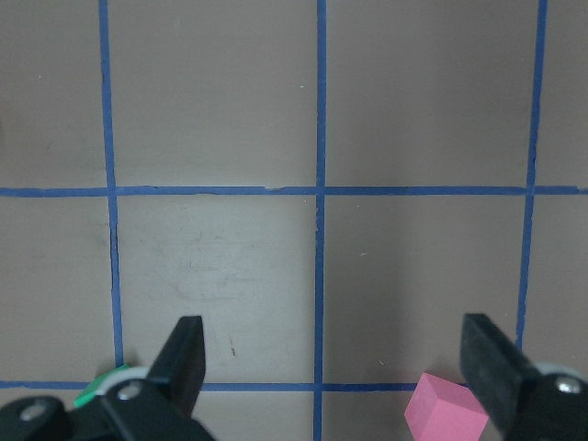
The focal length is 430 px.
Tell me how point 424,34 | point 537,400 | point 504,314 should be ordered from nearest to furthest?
point 537,400, point 424,34, point 504,314

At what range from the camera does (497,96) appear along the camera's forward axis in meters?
0.48

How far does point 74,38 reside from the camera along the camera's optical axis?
468 mm

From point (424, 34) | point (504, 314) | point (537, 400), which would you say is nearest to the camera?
point (537, 400)

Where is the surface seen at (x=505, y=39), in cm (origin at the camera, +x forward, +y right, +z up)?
(47.0, 22.4, 19.7)

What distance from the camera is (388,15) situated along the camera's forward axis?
466 mm

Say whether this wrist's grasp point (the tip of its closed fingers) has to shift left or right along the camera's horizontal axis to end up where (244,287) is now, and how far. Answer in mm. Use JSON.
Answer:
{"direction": "left", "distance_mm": 78}

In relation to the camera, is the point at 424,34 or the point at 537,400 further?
the point at 424,34

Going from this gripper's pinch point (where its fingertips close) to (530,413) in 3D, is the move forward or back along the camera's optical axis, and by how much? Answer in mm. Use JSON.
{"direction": "back", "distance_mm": 72}

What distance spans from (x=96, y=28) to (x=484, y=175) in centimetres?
45.9

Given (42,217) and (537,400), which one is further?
(42,217)

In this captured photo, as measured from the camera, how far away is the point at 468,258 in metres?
0.50

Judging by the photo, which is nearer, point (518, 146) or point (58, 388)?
point (518, 146)

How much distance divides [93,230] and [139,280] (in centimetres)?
7.8

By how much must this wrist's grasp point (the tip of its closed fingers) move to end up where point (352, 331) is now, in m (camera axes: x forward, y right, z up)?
(0.350, 0.049, -0.094)

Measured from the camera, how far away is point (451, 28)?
0.47 meters

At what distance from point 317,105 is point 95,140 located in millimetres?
252

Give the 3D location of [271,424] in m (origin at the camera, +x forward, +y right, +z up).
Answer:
(0.523, -0.037, -0.251)

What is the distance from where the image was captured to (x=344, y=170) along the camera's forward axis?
0.49 m

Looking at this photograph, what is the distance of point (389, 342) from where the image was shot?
0.51m

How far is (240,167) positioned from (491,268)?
0.31 meters

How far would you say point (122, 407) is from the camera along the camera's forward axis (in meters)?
0.09

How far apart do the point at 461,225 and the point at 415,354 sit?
0.16m

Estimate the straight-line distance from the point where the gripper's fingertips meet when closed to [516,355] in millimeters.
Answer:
64

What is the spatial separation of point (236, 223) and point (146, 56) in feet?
0.68

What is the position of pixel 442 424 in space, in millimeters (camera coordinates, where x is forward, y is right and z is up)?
(463, 152, -221)

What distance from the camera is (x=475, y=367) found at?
0.434 feet
